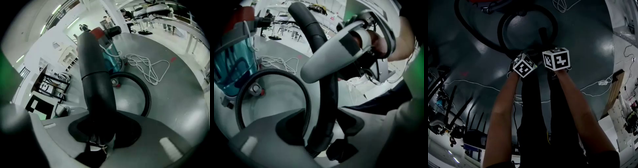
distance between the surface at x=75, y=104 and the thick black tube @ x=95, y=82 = 87.1 cm.
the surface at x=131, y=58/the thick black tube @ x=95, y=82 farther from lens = The surface at x=131, y=58.
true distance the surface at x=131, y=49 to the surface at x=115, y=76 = 56.6 cm.
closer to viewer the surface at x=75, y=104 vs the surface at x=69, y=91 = The surface at x=75, y=104.
